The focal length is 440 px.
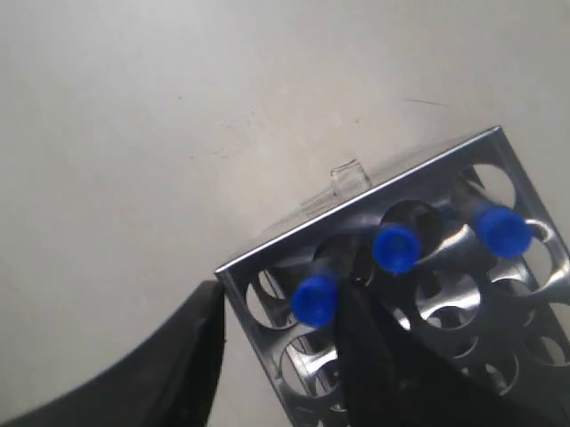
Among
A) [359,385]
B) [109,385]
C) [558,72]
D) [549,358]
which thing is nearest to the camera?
[109,385]

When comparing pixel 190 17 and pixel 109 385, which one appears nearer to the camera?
pixel 109 385

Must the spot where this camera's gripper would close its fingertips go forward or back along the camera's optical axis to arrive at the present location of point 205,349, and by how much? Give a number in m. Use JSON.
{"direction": "back", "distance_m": 0.027}

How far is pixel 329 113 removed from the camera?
0.234m

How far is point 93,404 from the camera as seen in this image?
6.3 cm

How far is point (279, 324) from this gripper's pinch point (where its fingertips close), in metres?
0.034

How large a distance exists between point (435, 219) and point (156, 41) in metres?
0.178

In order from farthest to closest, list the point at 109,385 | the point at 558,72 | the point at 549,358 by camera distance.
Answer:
the point at 558,72 > the point at 549,358 > the point at 109,385

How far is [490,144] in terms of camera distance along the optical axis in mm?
145

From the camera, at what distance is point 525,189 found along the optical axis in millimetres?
144

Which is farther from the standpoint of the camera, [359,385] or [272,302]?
[272,302]

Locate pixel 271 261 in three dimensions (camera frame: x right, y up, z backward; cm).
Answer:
(-0.4, -2.3, -15.1)

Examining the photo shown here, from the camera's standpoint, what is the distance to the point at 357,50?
234 millimetres

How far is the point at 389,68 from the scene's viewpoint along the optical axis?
23.2 centimetres

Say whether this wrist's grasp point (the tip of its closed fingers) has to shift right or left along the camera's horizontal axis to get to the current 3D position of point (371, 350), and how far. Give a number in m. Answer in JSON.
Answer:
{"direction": "right", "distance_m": 0.018}

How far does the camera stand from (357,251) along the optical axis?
0.150 m

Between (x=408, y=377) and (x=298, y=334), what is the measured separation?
0.080m

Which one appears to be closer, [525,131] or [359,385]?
[359,385]

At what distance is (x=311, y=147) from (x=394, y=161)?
4.4 centimetres

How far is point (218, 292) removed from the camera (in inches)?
4.22

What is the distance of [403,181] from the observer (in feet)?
0.483

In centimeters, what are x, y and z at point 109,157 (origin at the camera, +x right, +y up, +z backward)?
(-9.5, 2.1, -24.2)

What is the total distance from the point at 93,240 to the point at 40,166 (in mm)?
51

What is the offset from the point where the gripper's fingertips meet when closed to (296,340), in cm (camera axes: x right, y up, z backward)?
(0.5, -1.8, -3.1)

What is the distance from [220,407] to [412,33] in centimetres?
22.4

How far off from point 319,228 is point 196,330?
0.230 feet

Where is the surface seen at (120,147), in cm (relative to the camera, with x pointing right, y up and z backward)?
(-8.9, 2.6, -24.2)
